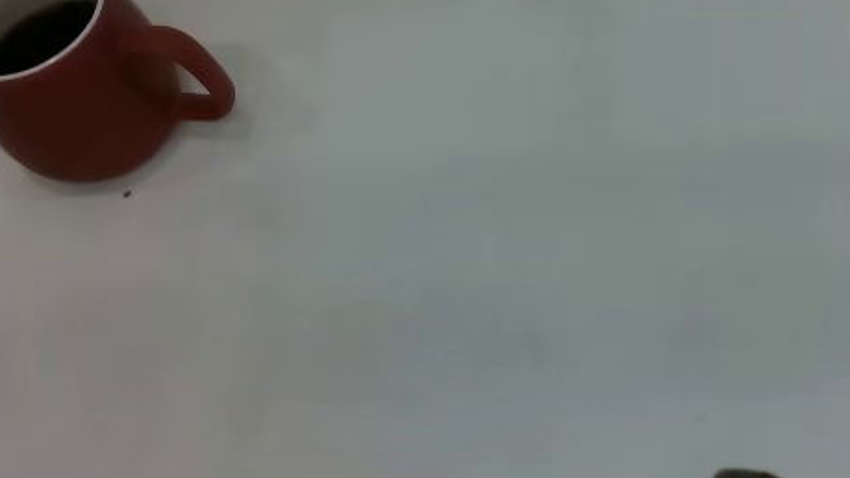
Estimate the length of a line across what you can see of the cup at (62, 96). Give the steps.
Physical size ≈ 10.1 cm
Edge pixels: (14, 160), (134, 2)
Apparent size = √((134 − 14)² + (160 − 2)²) = 198 px
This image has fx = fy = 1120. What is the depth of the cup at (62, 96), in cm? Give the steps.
Distance from the camera = focal length × physical size ÷ apparent size = 1120 × 10.1 ÷ 198 = 57.1 cm
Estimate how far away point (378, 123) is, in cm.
59.8
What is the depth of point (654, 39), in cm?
61.6
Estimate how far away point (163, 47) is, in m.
0.543
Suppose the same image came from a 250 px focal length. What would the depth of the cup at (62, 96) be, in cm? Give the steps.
Distance from the camera = focal length × physical size ÷ apparent size = 250 × 10.1 ÷ 198 = 12.8 cm
